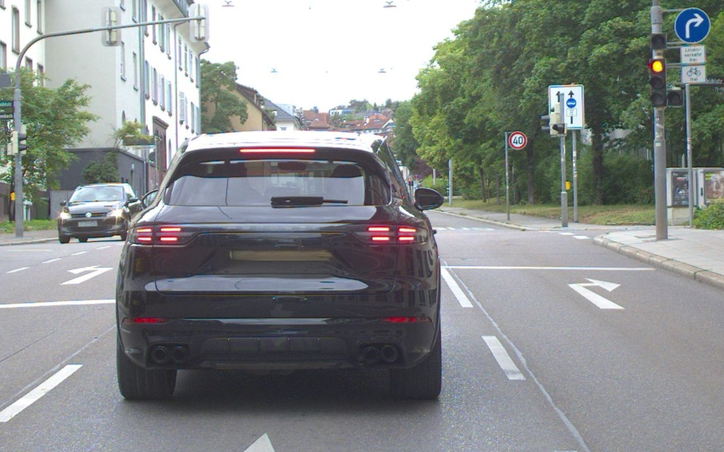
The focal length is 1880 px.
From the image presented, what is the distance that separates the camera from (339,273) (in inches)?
419

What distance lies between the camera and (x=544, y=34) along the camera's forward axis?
58.0m

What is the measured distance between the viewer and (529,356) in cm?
1445

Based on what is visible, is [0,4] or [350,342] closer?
[350,342]

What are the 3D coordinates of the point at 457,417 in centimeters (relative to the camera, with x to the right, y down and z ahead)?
(56, 112, 1113)

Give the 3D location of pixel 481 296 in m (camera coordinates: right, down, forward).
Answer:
(1.30, 0.76, 20.51)

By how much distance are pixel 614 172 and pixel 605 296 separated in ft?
173

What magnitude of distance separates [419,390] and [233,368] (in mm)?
1193

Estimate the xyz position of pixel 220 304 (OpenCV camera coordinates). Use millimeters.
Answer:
(-802, 445, 10708)

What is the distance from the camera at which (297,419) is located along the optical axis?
10.9 m

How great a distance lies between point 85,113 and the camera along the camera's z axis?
2585 inches

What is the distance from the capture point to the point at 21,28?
71203 millimetres

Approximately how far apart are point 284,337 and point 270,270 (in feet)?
1.26

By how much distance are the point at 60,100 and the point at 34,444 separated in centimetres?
5641

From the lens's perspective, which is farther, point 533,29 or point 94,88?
point 94,88

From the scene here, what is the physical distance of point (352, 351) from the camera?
1062 cm

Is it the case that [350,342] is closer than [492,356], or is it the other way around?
[350,342]

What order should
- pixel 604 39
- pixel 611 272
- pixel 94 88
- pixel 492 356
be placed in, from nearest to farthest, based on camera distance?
pixel 492 356
pixel 611 272
pixel 604 39
pixel 94 88

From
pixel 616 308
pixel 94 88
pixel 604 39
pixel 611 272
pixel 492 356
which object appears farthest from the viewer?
pixel 94 88

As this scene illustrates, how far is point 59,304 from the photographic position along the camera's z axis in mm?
19973

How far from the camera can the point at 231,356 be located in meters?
10.6

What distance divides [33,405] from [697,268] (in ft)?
47.5

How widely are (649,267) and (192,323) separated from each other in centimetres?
1676
